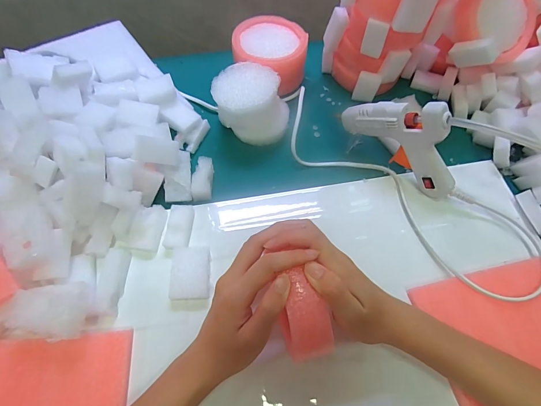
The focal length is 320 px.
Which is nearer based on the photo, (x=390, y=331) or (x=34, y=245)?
(x=390, y=331)

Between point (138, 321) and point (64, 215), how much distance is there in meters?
0.127

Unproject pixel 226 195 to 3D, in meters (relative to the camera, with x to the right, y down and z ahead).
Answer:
(-0.053, -0.009, 0.388)

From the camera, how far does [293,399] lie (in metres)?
0.285

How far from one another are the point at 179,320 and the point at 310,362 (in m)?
0.130

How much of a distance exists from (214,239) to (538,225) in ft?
1.140

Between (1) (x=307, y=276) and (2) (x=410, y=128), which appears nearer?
(1) (x=307, y=276)

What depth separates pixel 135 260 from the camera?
1.127 ft

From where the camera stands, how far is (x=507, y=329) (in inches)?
11.58

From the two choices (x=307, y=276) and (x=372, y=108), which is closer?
(x=307, y=276)

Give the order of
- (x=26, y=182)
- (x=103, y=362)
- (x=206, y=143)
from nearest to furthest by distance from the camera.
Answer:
(x=103, y=362)
(x=26, y=182)
(x=206, y=143)

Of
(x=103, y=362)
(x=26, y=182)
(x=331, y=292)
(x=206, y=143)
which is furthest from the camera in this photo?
(x=206, y=143)

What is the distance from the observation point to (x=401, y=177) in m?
0.380

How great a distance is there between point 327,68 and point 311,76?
2.7 centimetres

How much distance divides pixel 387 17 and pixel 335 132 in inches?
5.55

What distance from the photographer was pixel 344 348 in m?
0.299

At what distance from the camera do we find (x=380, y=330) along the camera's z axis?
0.804 ft

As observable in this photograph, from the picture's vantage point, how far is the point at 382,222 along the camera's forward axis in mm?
367

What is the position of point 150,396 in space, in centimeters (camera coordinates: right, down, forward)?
(-9.1, 14.6, 24.5)

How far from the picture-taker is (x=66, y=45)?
0.427m

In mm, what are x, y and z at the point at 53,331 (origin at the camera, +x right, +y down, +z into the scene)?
(-175, 104, 262)

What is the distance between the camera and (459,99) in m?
0.430

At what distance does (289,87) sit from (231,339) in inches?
12.98
